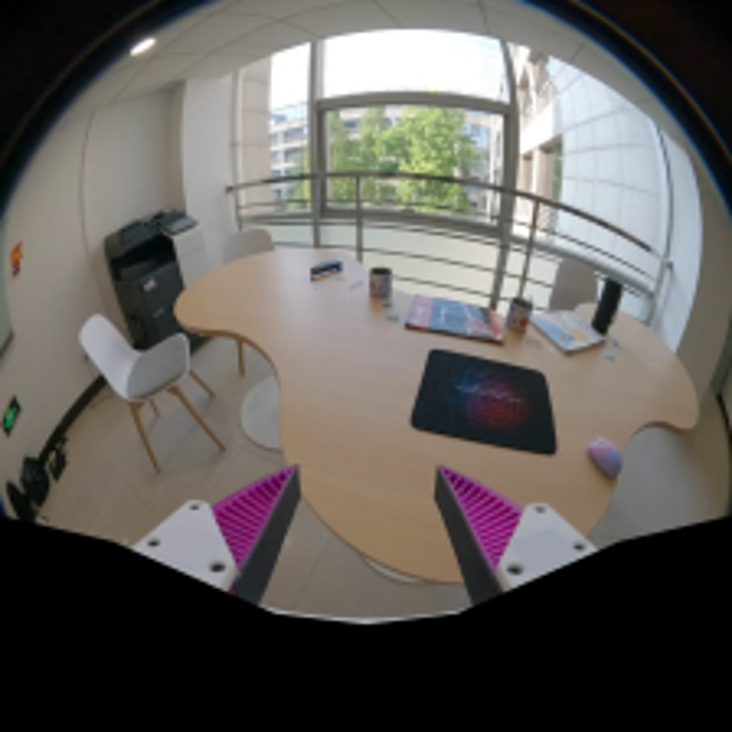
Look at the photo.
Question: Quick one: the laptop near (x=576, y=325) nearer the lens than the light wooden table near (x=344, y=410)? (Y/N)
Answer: N.

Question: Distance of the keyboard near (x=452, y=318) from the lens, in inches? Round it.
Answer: Its depth is about 31 in.

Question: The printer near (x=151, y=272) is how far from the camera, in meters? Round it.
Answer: Looks like 1.39 m.

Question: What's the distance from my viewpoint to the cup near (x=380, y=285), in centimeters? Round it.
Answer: Maybe 88 cm.

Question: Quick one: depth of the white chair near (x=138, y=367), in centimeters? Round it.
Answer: Somewhere near 108 cm.

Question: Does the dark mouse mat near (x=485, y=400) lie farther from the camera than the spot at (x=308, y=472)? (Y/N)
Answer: Y.

